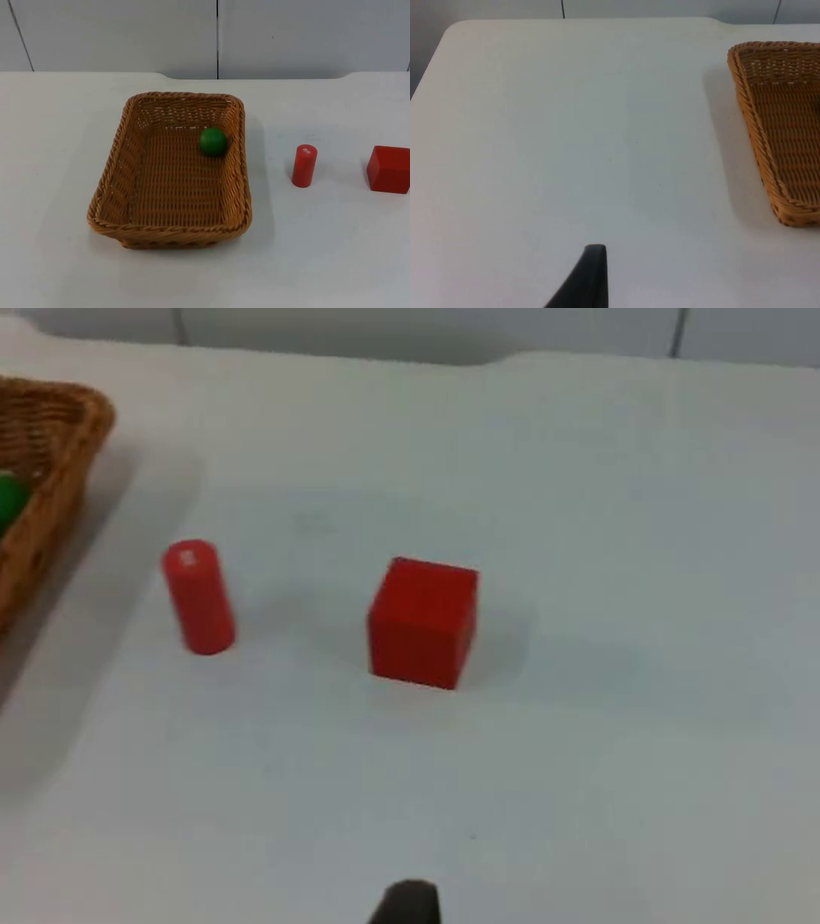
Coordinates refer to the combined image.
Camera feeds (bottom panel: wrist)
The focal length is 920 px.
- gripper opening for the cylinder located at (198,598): 2.8 centimeters
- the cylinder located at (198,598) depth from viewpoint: 48.7 centimeters
